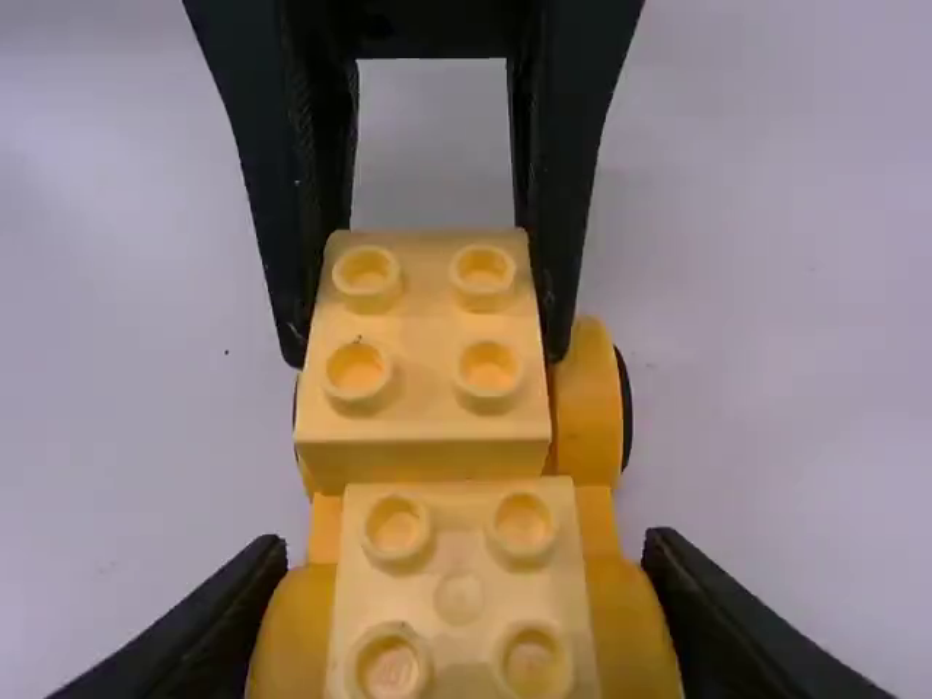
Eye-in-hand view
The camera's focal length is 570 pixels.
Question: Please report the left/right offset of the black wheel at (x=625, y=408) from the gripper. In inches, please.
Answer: 1.1 inches right.

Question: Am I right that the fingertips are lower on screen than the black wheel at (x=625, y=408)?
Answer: Yes.

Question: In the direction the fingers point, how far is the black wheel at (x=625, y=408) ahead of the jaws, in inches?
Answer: 0.8 inches.

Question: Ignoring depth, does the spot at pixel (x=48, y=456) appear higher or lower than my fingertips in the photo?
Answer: Higher.

